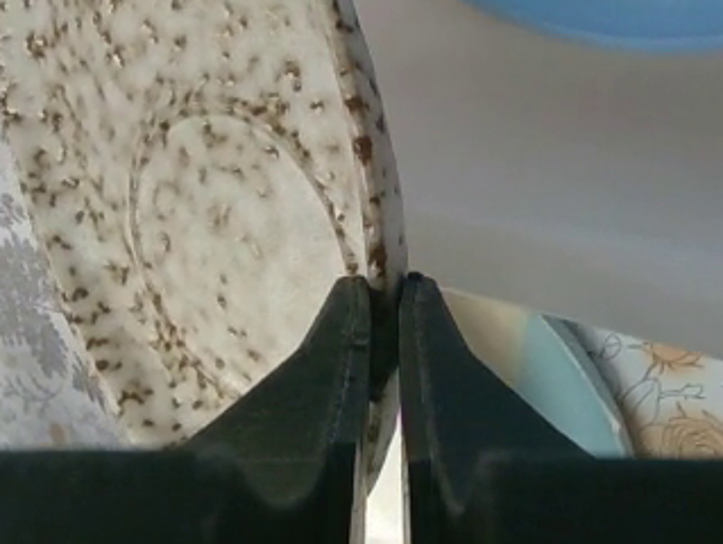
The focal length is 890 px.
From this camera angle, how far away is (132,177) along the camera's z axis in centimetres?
19.2

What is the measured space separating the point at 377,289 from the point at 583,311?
4.7 centimetres

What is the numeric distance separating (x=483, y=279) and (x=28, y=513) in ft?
0.485

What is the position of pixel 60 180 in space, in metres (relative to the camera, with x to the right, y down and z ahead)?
(-0.069, -0.021, 0.207)

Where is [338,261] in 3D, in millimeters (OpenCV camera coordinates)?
(-4, -2, 159)

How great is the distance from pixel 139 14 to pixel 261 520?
0.149 m

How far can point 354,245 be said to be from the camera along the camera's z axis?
155 millimetres

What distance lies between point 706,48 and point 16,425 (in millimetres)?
672

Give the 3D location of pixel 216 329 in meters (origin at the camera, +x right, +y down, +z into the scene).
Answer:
(-0.030, 0.012, 0.188)

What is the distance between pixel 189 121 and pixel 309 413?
10.1 cm

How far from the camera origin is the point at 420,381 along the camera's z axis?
0.098 metres

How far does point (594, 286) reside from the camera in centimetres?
15.9

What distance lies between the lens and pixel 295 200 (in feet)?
0.533

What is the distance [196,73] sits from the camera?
0.556ft

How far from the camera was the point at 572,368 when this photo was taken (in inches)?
12.48

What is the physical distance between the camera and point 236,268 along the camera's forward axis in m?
0.180

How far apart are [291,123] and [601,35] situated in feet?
0.219

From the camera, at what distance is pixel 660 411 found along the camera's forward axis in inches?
12.12
